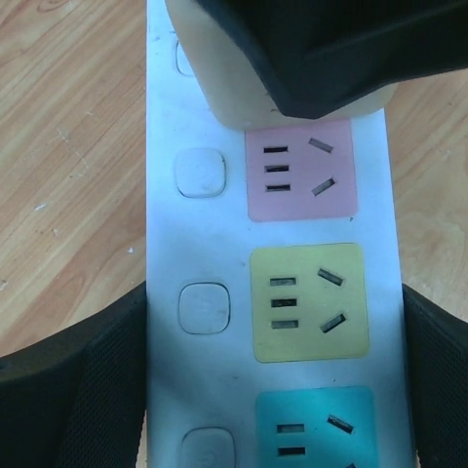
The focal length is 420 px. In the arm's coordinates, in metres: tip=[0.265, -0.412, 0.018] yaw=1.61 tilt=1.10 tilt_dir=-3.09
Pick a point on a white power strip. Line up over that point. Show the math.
White power strip: pixel (279, 399)
Spot straight below the gripper: (283, 290)
Offset right in the image ≈ 0.000 m
Offset up in the image ≈ -0.033 m
Image right, in the arm's axes = (cos(yaw), sin(yaw)) = (cos(1.61), sin(1.61)) = (-0.039, 0.999)
Image up, in the arm's axes = (-sin(yaw), cos(yaw)) = (-0.999, -0.039)
Move = offset right × image right + offset up × image up = 0.000 × (-0.039, 0.999) + (-0.033) × (-0.999, -0.039) = (0.033, 0.001) m
Target = tip + move = (0.265, -0.412) + (0.033, 0.001) = (0.298, -0.411) m
Distance to move = √(0.033² + 0.001²) = 0.033 m
Lined up already (within 0.02 m)? 0.033 ≥ 0.02, so no
